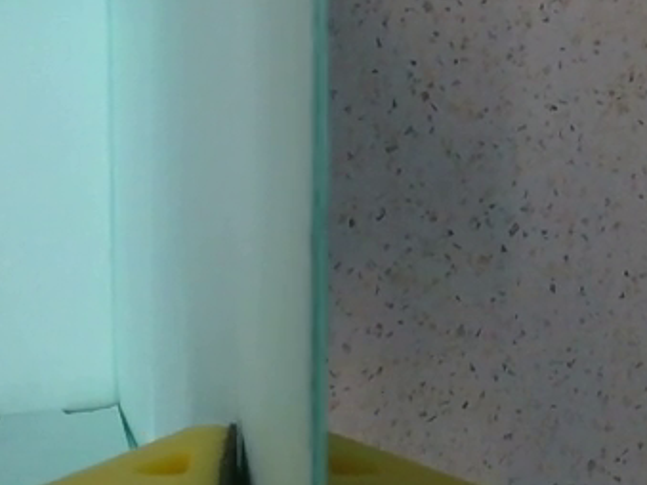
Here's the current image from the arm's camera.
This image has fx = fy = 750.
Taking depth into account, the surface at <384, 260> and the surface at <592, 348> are 0.094 metres apart.
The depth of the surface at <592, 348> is 0.293 metres.
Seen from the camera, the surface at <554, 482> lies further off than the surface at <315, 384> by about 0.236 metres.
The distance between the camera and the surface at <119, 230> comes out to 0.209 metres.
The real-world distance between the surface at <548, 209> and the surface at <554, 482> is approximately 0.105 metres.
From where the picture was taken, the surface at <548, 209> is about 0.275 metres away.
